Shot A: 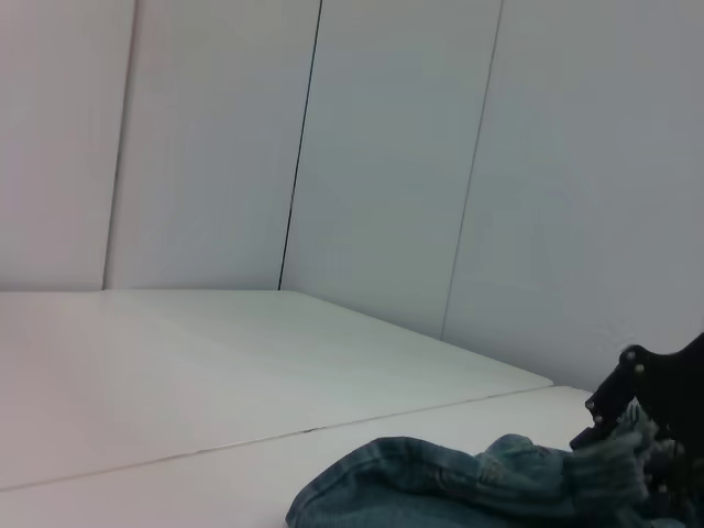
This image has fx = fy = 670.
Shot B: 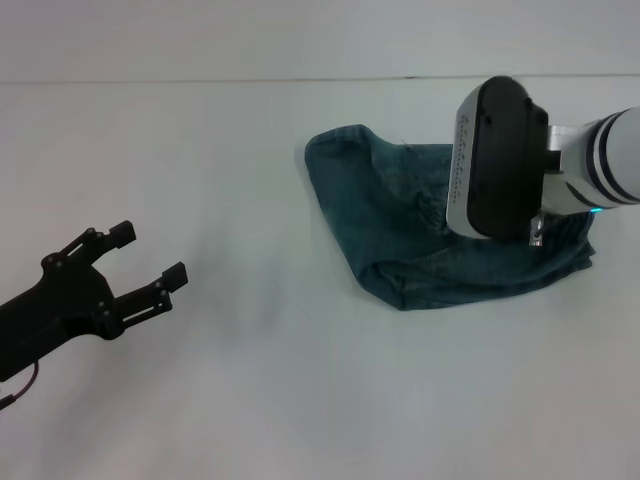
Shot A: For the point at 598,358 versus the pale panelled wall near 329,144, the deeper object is the pale panelled wall near 329,144.
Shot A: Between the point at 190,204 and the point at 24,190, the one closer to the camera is the point at 24,190.
